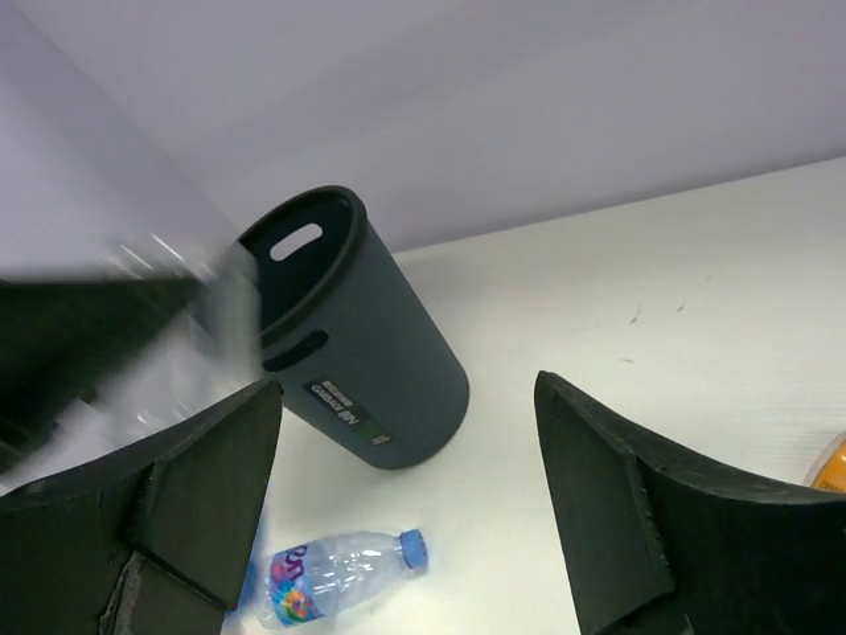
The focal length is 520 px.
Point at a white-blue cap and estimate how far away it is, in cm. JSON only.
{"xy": [413, 543], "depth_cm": 46.4}
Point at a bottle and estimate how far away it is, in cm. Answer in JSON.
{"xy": [319, 578], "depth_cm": 46.0}
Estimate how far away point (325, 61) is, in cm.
63.8
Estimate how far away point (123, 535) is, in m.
0.073
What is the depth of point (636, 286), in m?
0.567
